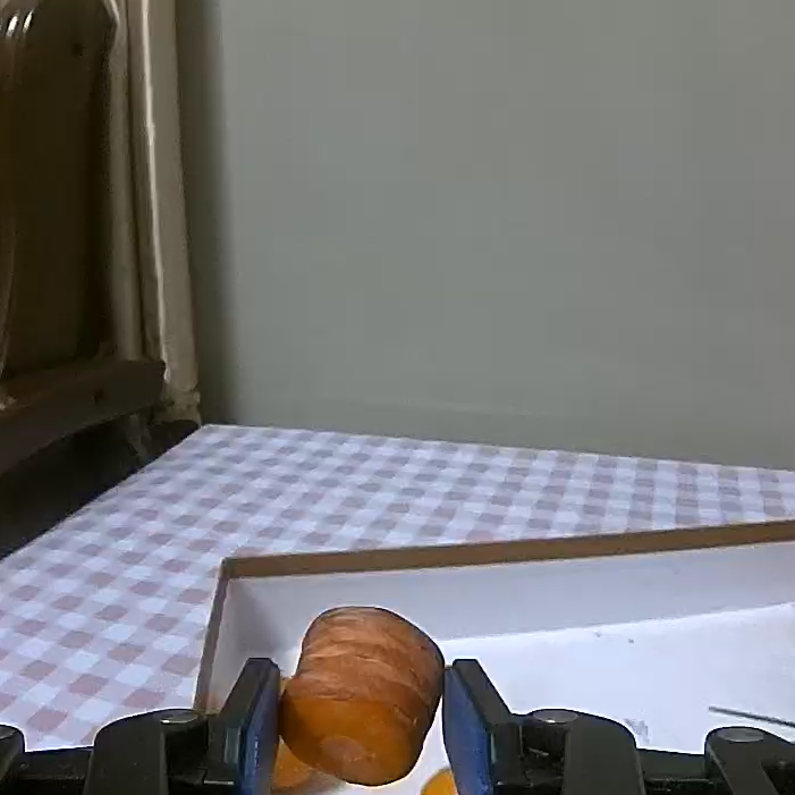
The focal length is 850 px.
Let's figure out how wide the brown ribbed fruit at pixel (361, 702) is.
roughly 2.5 cm

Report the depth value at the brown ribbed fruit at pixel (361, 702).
Close to 13.7 cm.

